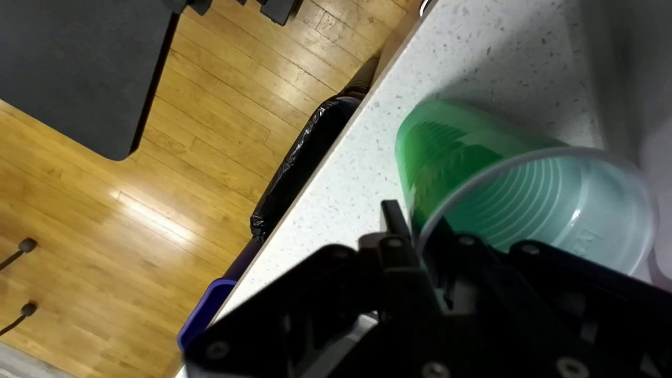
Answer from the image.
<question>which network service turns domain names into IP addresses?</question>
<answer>DNS</answer>
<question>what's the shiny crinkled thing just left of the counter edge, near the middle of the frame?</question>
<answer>a black plastic bag</answer>
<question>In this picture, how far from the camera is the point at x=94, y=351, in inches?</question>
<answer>79.2 inches</answer>
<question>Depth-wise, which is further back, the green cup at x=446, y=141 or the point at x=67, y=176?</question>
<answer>the point at x=67, y=176</answer>
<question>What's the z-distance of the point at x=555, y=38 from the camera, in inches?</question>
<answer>8.2 inches</answer>
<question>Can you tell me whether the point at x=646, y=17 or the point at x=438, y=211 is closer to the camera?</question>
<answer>the point at x=438, y=211</answer>
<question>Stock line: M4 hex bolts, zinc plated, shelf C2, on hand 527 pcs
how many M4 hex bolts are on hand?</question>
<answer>527 pcs</answer>
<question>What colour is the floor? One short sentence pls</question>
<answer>The floor is a golden yellow-brown.</answer>
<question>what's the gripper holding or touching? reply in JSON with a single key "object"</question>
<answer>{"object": "green plastic cup"}</answer>
